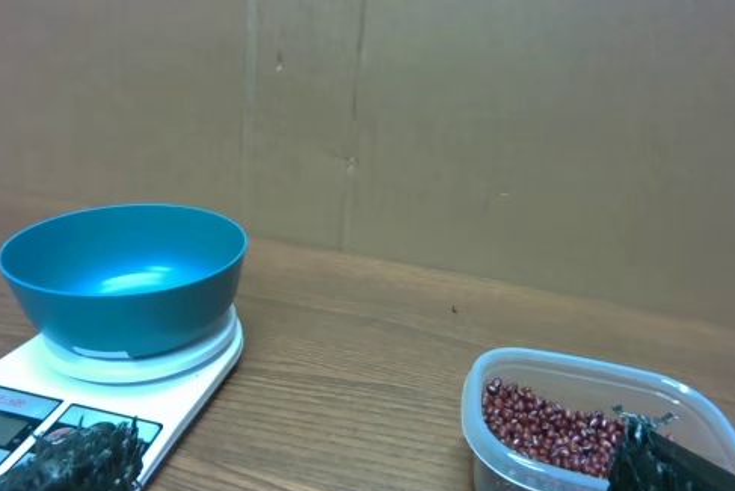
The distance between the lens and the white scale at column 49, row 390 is 12.9 in.
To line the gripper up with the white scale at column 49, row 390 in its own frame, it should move 8.8 in to the left and 5.5 in down.
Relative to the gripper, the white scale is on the left.
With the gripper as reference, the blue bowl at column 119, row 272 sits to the left.
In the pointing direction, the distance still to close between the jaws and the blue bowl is 12.4 in.
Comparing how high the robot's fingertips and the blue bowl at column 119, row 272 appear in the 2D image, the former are lower.
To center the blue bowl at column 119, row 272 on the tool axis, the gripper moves 9.0 in to the left and 4.3 in down.
